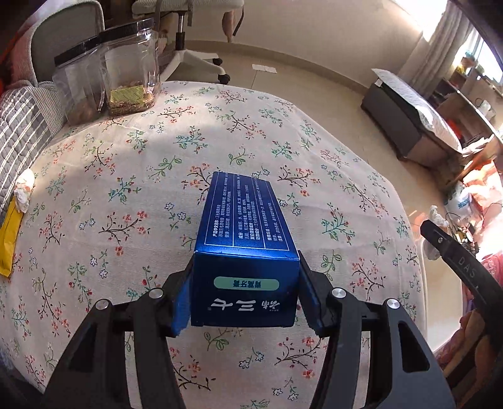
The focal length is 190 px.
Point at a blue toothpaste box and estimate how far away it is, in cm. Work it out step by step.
Location: (245, 277)
Edge pixels: (194, 248), (297, 253)
Apparent span = √((297 − 194)² + (253 − 248)²) = 103 px
Physical span ≈ 5.2 cm
Depth = focal length × physical span / apparent span = 190 × 5.2 / 103 = 9.6 cm
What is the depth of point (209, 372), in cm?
11.7
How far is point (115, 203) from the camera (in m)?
0.179
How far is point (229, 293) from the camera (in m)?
0.089
